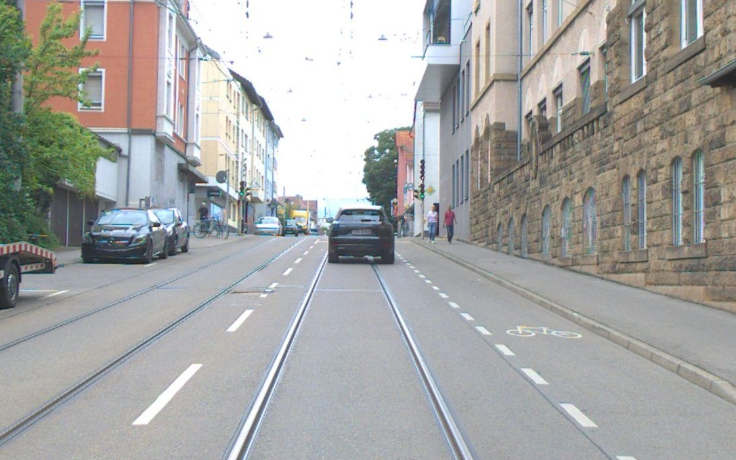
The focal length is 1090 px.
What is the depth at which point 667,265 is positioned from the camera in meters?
19.6

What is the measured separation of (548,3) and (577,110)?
6.08m

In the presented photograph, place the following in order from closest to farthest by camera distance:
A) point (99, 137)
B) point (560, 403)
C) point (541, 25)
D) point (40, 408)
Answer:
point (40, 408) → point (560, 403) → point (541, 25) → point (99, 137)

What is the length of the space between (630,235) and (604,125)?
9.62 ft

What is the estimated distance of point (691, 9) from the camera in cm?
1955

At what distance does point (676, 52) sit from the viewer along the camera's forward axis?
19508mm

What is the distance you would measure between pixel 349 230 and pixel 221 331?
17.8 m

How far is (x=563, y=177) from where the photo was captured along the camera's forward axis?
29196 mm

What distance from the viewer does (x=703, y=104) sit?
17758mm

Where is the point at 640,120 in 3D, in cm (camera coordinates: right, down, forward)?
(539, -206, 2149)

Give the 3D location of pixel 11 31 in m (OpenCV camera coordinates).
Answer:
(-8.72, -4.61, 26.70)

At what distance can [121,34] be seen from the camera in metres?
51.2

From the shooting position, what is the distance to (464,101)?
55007 millimetres

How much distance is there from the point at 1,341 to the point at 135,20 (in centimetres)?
4054

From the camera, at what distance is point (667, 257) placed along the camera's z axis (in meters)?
19.7

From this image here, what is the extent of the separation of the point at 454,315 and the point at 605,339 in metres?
3.16

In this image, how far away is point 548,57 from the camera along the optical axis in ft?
122

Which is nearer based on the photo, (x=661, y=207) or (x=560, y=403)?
(x=560, y=403)

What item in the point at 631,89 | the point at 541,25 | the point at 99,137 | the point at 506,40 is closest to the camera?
the point at 631,89

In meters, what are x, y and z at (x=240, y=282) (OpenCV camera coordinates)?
(-2.67, 1.05, 22.79)

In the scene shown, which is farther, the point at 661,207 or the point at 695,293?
the point at 661,207

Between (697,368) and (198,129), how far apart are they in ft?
183

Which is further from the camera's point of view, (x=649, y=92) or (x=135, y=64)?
(x=135, y=64)
